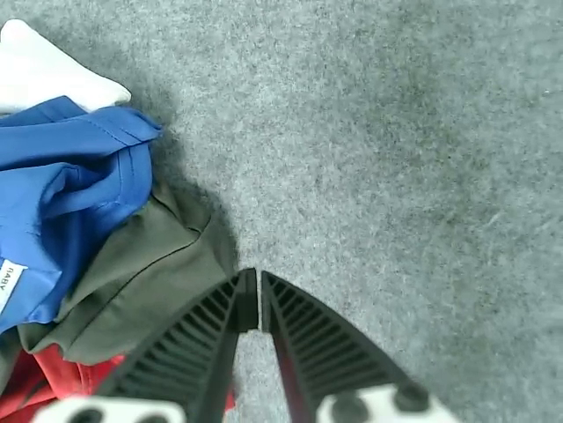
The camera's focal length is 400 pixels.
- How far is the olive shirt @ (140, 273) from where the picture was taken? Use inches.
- 9.3 in
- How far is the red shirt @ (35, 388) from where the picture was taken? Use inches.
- 9.7 in
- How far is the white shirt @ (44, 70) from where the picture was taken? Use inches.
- 8.7 in
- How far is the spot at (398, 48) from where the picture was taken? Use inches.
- 10.0 in
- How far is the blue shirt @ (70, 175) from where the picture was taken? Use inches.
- 8.3 in
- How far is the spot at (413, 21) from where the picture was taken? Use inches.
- 9.9 in
